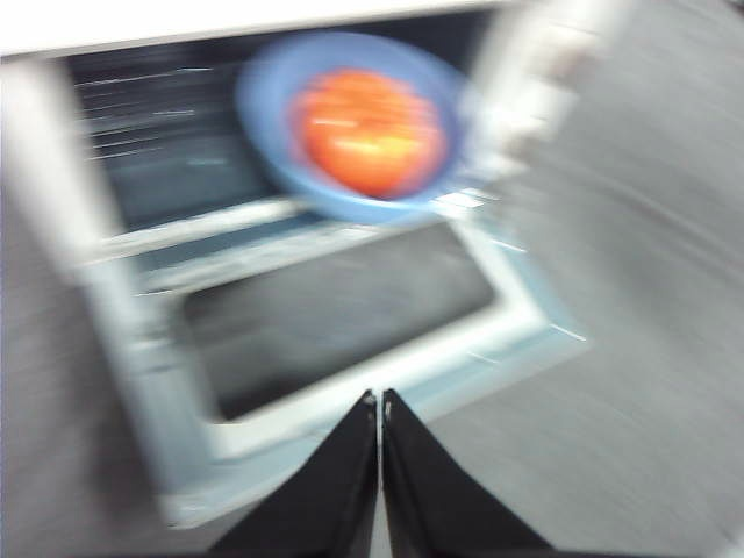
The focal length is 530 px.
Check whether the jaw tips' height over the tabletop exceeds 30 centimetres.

Nope

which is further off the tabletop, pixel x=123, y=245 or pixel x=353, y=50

pixel x=353, y=50

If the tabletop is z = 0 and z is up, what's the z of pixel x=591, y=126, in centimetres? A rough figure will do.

0

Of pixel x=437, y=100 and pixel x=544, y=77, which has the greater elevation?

pixel x=544, y=77

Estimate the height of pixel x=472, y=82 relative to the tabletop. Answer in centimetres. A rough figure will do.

14

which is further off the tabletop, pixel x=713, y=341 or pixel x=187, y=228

pixel x=187, y=228

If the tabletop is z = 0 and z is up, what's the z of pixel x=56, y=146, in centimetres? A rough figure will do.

15

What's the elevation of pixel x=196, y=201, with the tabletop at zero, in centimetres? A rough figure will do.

6

